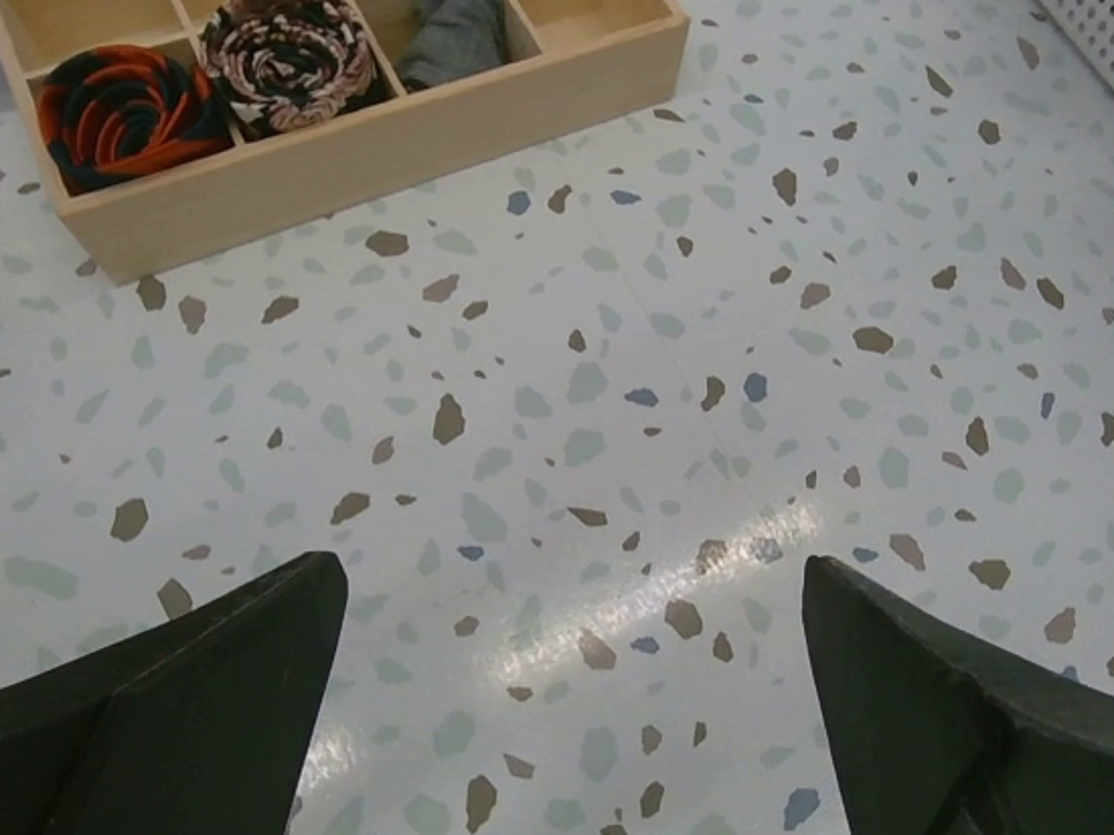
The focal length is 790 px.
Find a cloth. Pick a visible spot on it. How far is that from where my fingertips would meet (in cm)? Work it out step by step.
Where the fingertips would meet: at (570, 573), depth ≈ 14.8 cm
Cloth: at (126, 112), depth ≈ 35.8 cm
Forward = object depth - fingertip depth = 35.8 - 14.8 = 21.0 cm
Right of the fingertips ≈ -21.6 cm
Down from the fingertips ≈ -17.6 cm
Straight-line distance = √(forward² + right² + down²) = √(21.0² + (-21.6)² + (-17.6)²) = 34.9 cm
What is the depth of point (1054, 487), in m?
0.385
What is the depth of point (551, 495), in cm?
35.6
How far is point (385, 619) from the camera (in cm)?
32.8
